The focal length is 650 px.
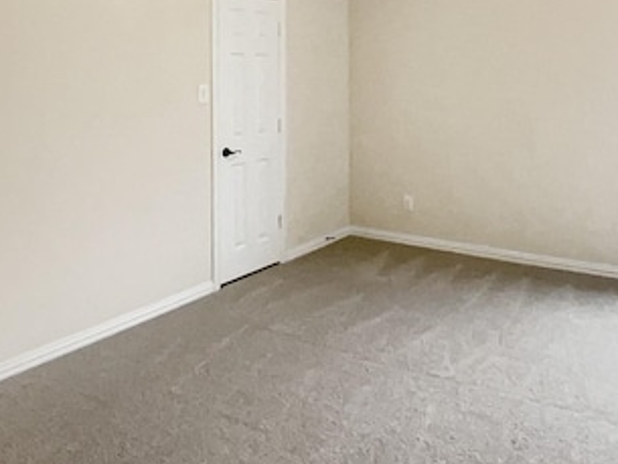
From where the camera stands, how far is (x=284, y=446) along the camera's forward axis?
2548 mm

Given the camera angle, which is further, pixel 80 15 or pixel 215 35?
pixel 215 35

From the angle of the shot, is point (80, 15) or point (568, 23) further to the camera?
point (568, 23)

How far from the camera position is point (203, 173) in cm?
425

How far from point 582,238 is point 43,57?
367 centimetres

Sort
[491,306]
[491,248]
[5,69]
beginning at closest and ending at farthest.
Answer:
[5,69] → [491,306] → [491,248]

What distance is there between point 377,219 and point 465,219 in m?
0.83

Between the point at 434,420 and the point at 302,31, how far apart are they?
10.9ft

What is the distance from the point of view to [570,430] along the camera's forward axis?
2.59 meters

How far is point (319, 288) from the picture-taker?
4.40 metres

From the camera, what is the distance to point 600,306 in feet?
12.9

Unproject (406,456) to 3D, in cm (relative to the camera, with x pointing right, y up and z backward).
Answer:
(36, -82, -245)

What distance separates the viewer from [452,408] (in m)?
2.79

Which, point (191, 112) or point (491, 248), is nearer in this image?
point (191, 112)

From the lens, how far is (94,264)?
11.9 feet

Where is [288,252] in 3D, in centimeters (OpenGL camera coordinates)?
(-15, -15, -512)

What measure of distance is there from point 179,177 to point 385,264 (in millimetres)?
1727

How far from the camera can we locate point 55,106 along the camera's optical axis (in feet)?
10.9

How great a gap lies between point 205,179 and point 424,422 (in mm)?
2247

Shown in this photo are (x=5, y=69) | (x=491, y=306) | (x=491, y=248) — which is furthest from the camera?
(x=491, y=248)

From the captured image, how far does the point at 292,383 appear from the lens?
10.0 feet

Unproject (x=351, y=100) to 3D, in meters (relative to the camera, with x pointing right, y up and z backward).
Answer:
(0.38, 1.16, -5.63)

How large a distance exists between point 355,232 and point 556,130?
1.98m
